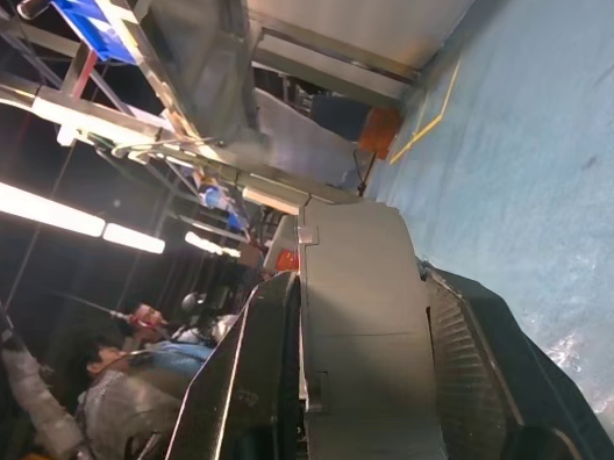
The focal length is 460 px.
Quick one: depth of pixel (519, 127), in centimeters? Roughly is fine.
37 cm.
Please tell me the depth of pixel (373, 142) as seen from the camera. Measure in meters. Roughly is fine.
0.99 m.
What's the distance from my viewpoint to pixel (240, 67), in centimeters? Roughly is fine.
87 cm.
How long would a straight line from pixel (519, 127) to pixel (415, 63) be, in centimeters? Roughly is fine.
66 cm.
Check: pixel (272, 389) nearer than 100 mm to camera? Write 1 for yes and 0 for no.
1
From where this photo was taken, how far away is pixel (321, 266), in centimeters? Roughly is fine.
10 cm.
